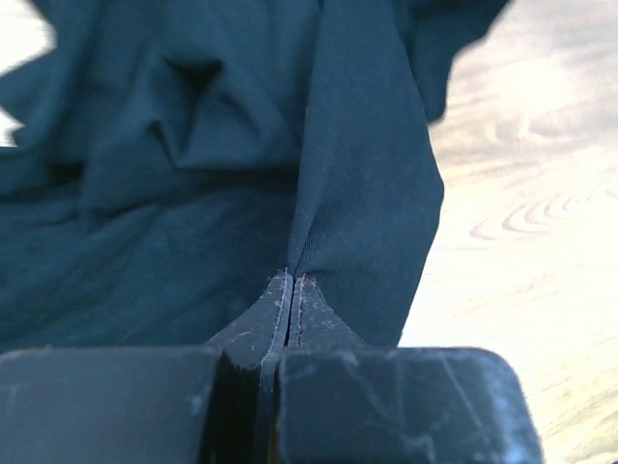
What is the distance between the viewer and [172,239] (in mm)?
226

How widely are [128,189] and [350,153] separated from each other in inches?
5.18

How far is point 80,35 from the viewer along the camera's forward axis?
0.223 meters

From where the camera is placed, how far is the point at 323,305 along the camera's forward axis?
0.105 metres

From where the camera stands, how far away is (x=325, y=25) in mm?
244

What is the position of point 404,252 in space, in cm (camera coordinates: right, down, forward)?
(6.0, 1.0, 24.5)

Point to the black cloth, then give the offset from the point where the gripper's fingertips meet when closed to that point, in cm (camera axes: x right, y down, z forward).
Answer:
(193,164), offset (-6.4, -5.9, 7.4)

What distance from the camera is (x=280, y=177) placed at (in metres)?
0.244

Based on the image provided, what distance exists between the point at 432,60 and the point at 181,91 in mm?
187

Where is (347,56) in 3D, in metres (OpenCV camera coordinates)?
(0.023, -0.117, 0.243)

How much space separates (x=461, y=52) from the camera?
0.994 ft

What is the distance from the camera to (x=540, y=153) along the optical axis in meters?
0.307

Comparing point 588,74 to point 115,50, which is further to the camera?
point 588,74

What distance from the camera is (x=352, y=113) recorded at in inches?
9.21

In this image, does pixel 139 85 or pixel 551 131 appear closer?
pixel 139 85

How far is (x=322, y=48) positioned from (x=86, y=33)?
14.3 cm

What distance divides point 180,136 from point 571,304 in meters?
0.308

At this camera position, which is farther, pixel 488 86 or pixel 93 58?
pixel 488 86
